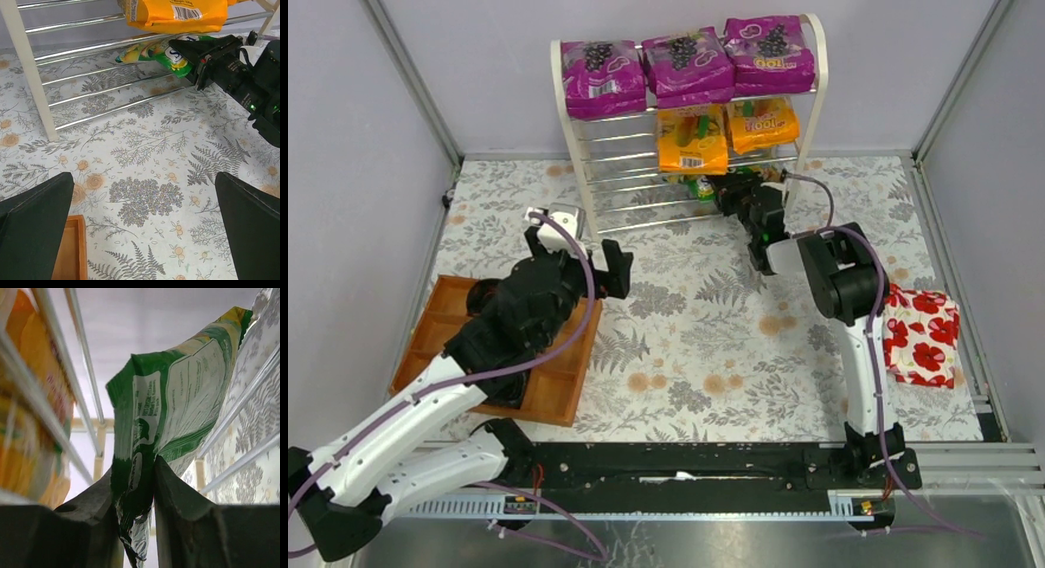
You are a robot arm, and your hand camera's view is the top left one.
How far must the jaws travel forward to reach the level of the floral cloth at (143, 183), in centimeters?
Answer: 15.3
